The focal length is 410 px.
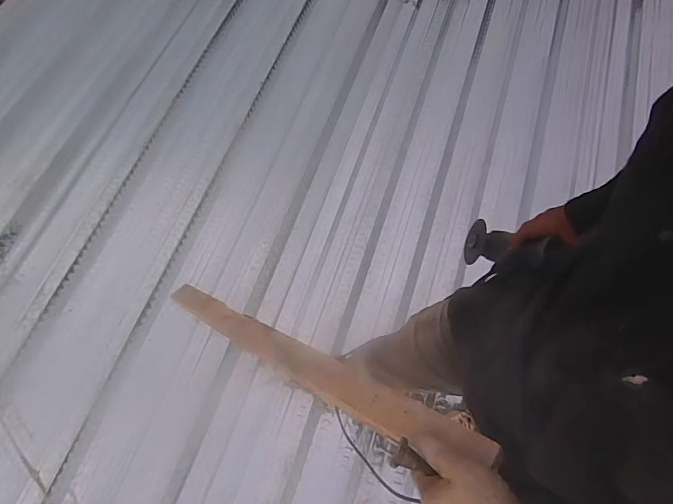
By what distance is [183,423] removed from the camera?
54.31 inches

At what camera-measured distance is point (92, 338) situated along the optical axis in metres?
1.495

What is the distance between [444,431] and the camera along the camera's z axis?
50.1cm

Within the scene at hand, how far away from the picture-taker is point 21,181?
5.964 ft

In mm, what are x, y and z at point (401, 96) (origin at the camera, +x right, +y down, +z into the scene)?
(311, -746, 1974)

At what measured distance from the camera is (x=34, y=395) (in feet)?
4.665

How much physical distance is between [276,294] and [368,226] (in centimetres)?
43.7

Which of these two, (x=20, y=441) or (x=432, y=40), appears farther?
(x=432, y=40)

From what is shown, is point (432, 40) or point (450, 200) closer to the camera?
point (450, 200)

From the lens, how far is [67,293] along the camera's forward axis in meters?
1.563

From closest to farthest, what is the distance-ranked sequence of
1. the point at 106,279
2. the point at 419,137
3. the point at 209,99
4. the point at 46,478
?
the point at 46,478 < the point at 106,279 < the point at 419,137 < the point at 209,99

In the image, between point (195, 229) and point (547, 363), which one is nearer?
point (547, 363)

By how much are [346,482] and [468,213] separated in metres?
1.048

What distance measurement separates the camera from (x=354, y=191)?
67.34 inches

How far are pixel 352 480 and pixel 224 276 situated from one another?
853mm

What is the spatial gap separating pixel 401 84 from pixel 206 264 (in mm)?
1261

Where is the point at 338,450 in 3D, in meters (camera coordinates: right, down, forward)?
(0.007, 0.642, 1.327)

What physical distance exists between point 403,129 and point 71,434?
5.719 feet

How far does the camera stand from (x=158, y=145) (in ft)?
6.036

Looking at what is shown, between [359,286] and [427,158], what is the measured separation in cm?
67.7

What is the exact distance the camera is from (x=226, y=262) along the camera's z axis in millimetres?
1623

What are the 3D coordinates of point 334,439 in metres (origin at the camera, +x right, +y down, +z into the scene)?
(-0.005, 0.610, 1.333)

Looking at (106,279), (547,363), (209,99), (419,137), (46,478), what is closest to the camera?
(547,363)
